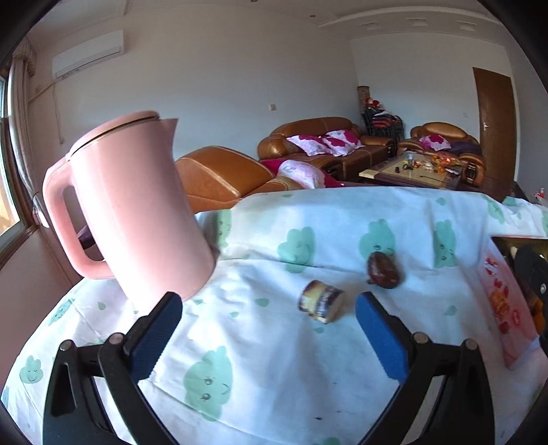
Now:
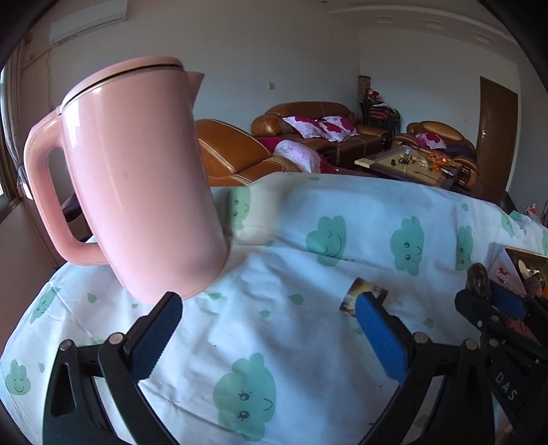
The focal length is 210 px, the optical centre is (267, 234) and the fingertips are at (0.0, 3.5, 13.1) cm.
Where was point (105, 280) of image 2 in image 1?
[113, 292]
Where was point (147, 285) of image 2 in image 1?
[145, 295]
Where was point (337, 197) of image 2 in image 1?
[305, 210]
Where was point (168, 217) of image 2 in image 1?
[157, 239]
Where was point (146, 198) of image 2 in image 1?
[139, 225]
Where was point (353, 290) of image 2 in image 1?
[307, 292]
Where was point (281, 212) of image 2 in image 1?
[257, 228]
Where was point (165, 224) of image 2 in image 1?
[155, 245]
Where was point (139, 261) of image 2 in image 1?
[137, 274]
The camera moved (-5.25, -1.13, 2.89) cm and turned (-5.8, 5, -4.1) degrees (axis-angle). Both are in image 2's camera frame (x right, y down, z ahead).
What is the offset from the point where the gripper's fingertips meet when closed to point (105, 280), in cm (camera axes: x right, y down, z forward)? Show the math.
Same point in image 1: (113, 292)
Lens distortion: too large to triangulate
Estimated depth ≈ 19.1 cm
Right of the camera ≈ -19.5 cm
Down from the camera ≈ 5.5 cm
Offset = (right, down, depth) − fingertips = (-19.5, 5.5, 19.1) − (0.0, 3.5, 13.1) = (-19.5, 2.0, 6.0) cm
Is that point where the fingertips would close? no
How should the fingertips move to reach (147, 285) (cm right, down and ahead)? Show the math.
Same point in image 1: (145, 295)
Lens distortion: too large to triangulate
Estimated depth ≈ 17.3 cm
Right of the camera ≈ -11.5 cm
Down from the camera ≈ 4.9 cm
Offset = (right, down, depth) − fingertips = (-11.5, 4.9, 17.3) − (0.0, 3.5, 13.1) = (-11.5, 1.4, 4.2) cm
Is that point where the fingertips would close? no
